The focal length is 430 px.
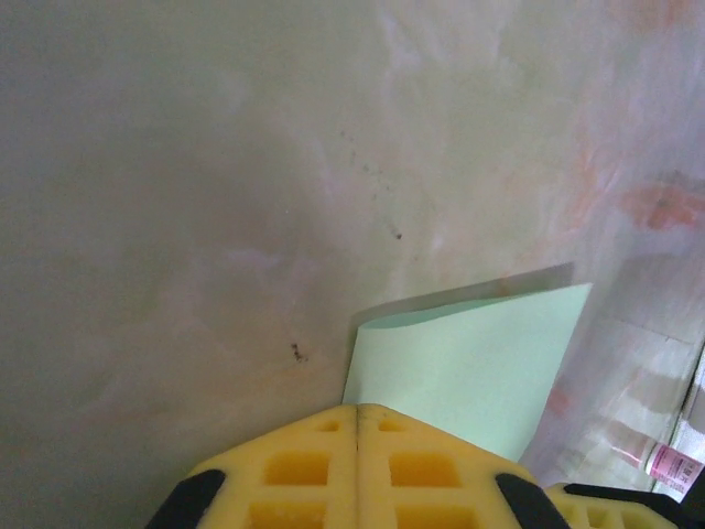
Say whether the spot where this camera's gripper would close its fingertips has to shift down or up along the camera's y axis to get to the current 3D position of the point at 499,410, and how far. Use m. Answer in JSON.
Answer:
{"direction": "down", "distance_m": 0.018}

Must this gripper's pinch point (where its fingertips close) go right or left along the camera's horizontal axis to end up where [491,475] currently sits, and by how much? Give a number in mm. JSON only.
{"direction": "right", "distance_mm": 19}

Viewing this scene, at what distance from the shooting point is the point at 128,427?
2.44 inches

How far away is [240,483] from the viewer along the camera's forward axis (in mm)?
61

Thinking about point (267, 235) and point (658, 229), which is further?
point (658, 229)

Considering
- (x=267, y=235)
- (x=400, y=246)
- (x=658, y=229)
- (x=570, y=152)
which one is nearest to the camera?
(x=267, y=235)

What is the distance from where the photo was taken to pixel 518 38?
0.310ft

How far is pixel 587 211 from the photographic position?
14.3 cm

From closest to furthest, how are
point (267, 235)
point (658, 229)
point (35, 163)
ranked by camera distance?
1. point (35, 163)
2. point (267, 235)
3. point (658, 229)

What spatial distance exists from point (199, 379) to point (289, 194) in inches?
1.27

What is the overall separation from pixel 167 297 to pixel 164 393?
0.051 ft

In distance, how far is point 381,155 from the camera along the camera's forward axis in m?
0.079

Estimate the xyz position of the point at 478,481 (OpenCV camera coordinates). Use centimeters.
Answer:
(1.8, 3.1, 6.2)

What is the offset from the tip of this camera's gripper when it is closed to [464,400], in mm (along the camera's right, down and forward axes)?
(31, 9, 29)

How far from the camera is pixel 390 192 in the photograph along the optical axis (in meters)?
0.083

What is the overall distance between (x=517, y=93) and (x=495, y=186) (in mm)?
22

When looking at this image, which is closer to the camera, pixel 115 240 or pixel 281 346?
pixel 115 240

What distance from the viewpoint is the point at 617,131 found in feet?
0.461

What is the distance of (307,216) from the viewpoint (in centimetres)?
7.2

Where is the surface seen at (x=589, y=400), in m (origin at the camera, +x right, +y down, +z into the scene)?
(0.113, 0.065, 0.204)

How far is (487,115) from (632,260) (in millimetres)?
134

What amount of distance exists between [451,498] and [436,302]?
0.164 ft

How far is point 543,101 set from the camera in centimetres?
10.8

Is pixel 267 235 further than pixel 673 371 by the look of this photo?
No

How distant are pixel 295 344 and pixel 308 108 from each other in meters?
0.040

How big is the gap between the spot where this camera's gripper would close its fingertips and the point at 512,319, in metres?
0.058

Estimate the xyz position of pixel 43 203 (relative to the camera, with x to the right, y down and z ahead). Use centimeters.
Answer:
(-3.5, -0.7, 4.9)
